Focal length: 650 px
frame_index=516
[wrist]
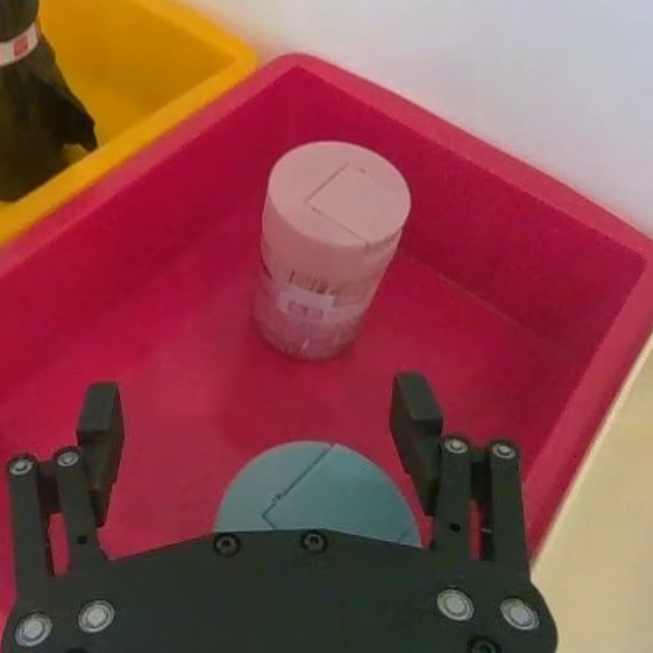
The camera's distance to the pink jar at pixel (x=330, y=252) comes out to 8 inches.
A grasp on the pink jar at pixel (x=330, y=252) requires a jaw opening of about 2 inches.
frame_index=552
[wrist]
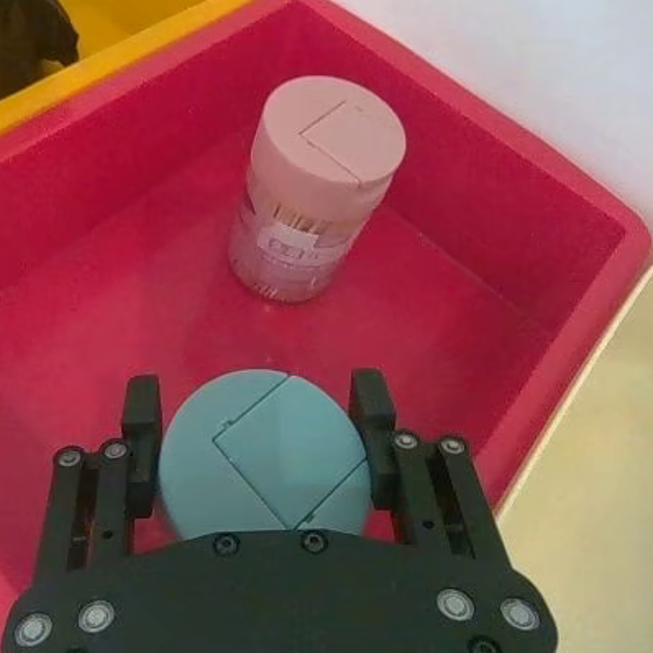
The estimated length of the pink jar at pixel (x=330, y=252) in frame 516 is 3 inches.
